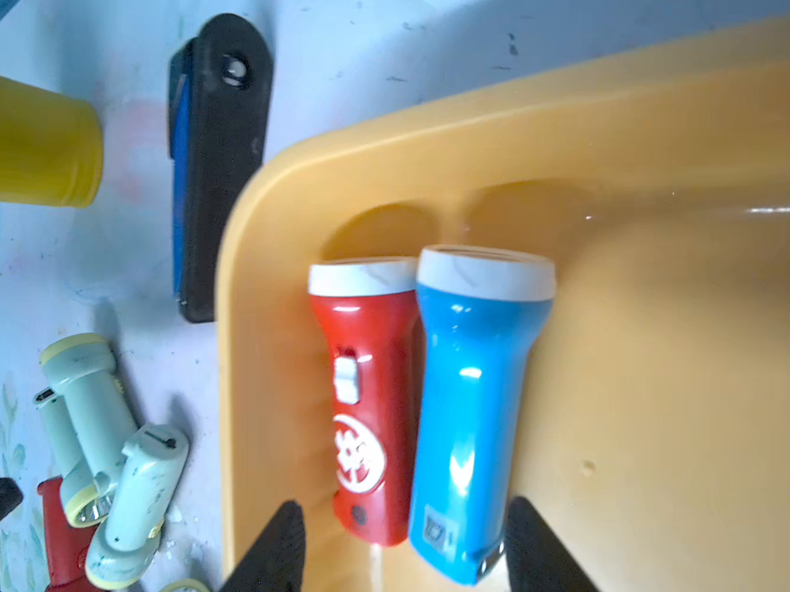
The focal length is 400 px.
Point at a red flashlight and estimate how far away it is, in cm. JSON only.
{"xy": [362, 291], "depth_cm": 15.0}
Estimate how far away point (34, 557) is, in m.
0.501
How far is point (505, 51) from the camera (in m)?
0.163
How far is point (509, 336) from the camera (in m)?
0.128
